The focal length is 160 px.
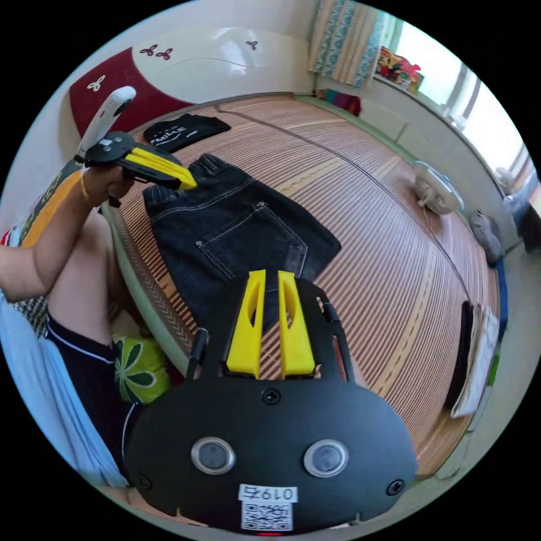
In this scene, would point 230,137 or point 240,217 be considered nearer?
point 240,217

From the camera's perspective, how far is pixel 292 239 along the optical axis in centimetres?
35.2

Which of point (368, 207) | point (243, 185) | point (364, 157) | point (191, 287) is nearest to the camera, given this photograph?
point (191, 287)

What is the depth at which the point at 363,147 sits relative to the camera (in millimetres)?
741

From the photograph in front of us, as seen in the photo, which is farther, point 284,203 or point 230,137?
point 230,137

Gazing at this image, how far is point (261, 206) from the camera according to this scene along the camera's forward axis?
1.242ft

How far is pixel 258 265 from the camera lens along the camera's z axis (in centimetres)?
32.8

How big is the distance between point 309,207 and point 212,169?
328mm

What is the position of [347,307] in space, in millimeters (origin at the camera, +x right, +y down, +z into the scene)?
(194, 80, 370)

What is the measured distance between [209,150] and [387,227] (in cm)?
82.3

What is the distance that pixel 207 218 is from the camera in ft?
1.199

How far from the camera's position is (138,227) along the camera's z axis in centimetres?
40.0

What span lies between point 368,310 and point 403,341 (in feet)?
0.546

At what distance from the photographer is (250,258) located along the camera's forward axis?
333 mm

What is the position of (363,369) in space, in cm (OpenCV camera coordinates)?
(23.0, 23.6, 31.8)

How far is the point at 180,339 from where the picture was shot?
31.5cm

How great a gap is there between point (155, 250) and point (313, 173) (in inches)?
24.22

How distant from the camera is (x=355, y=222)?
1.538ft

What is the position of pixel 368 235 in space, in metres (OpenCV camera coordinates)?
(0.322, -0.134, 0.457)

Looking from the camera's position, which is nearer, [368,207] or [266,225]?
[266,225]

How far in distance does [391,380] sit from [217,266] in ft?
1.793

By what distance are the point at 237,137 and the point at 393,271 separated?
922mm

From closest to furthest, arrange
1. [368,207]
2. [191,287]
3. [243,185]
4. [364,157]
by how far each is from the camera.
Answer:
[191,287]
[243,185]
[368,207]
[364,157]
